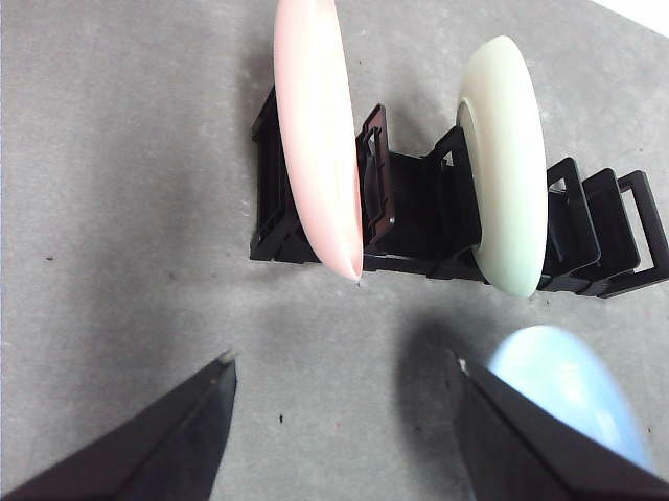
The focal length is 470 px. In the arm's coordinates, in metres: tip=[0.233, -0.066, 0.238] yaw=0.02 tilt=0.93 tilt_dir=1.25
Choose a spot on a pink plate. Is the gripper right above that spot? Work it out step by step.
Pink plate: pixel (319, 125)
Going straight down, the gripper lands at: (199, 451)
Offset right in the picture ≈ 0.011 m
Offset up in the picture ≈ 0.132 m
Picture right, in the arm's axes = (cos(yaw), sin(yaw)) = (cos(0.02), sin(0.02)) = (1.000, 0.020)
Picture up, in the arm's axes = (-sin(yaw), cos(yaw)) = (-0.020, 1.000)
Move = offset right * picture right + offset up * picture up = 0.011 * (1.000, 0.020) + 0.132 * (-0.020, 1.000) = (0.008, 0.132) m
Target = tip + move = (0.233, -0.066) + (0.008, 0.132) = (0.241, 0.066) m
Distance to move = sqrt(0.008^2 + 0.132^2) = 0.132 m
Lined up (within 0.02 m)? 0.132 >= 0.02, so no
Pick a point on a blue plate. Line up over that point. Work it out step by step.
Blue plate: pixel (570, 387)
Going straight down, the gripper lands at: (199, 451)
Offset right in the picture ≈ 0.252 m
Offset up in the picture ≈ 0.048 m
Picture right, in the arm's axes = (cos(yaw), sin(yaw)) = (cos(0.02), sin(0.02)) = (1.000, 0.020)
Picture up, in the arm's axes = (-sin(yaw), cos(yaw)) = (-0.020, 1.000)
Move = offset right * picture right + offset up * picture up = 0.252 * (1.000, 0.020) + 0.048 * (-0.020, 1.000) = (0.251, 0.053) m
Target = tip + move = (0.233, -0.066) + (0.251, 0.053) = (0.484, -0.013) m
Distance to move = sqrt(0.251^2 + 0.053^2) = 0.257 m
Lined up before moving (within 0.02 m)? 0.257 >= 0.02, so no
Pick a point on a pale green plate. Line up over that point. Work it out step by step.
Pale green plate: pixel (511, 157)
Going straight down, the gripper lands at: (199, 451)
Offset right in the picture ≈ 0.141 m
Offset up in the picture ≈ 0.161 m
Picture right, in the arm's axes = (cos(yaw), sin(yaw)) = (cos(0.02), sin(0.02)) = (1.000, 0.020)
Picture up, in the arm's axes = (-sin(yaw), cos(yaw)) = (-0.020, 1.000)
Move = offset right * picture right + offset up * picture up = 0.141 * (1.000, 0.020) + 0.161 * (-0.020, 1.000) = (0.138, 0.164) m
Target = tip + move = (0.233, -0.066) + (0.138, 0.164) = (0.371, 0.098) m
Distance to move = sqrt(0.138^2 + 0.164^2) = 0.214 m
Lined up before moving (within 0.02 m)? 0.214 >= 0.02, so no
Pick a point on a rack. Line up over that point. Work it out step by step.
Rack: pixel (418, 209)
Going straight down, the gripper lands at: (199, 451)
Offset right in the picture ≈ 0.166 m
Offset up in the picture ≈ 0.215 m
Picture right, in the arm's axes = (cos(yaw), sin(yaw)) = (cos(0.02), sin(0.02)) = (1.000, 0.020)
Picture up, in the arm's axes = (-sin(yaw), cos(yaw)) = (-0.020, 1.000)
Move = offset right * picture right + offset up * picture up = 0.166 * (1.000, 0.020) + 0.215 * (-0.020, 1.000) = (0.162, 0.218) m
Target = tip + move = (0.233, -0.066) + (0.162, 0.218) = (0.395, 0.152) m
Distance to move = sqrt(0.162^2 + 0.218^2) = 0.272 m
Lined up before moving (within 0.02 m)? 0.272 >= 0.02, so no
